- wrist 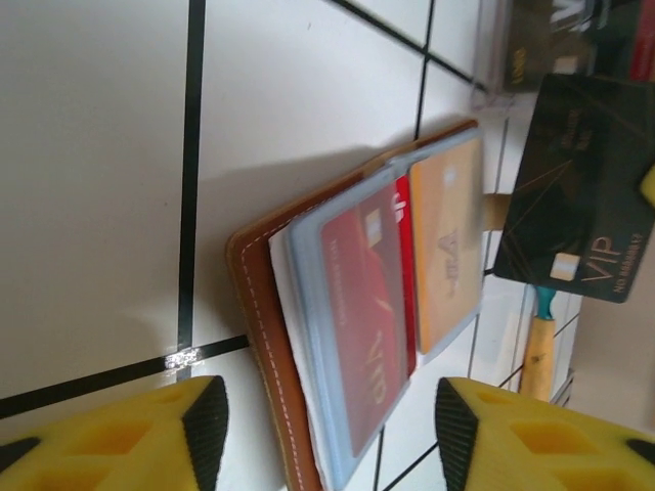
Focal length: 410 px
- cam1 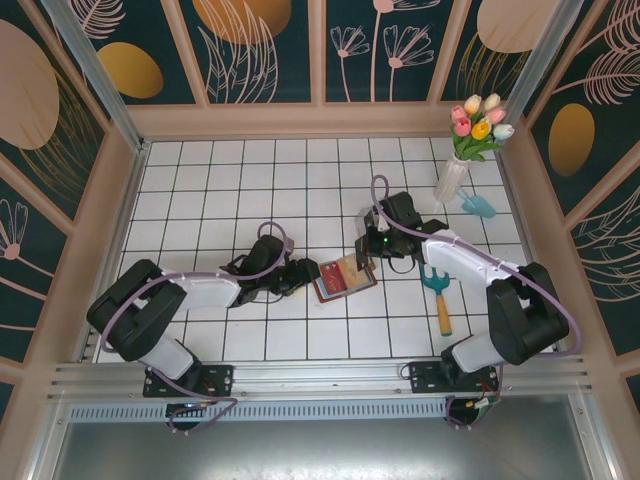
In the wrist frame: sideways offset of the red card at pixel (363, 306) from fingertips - Right by 11 mm
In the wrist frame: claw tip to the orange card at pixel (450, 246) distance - 105 mm
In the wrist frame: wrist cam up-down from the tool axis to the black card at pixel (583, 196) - Up by 18 mm
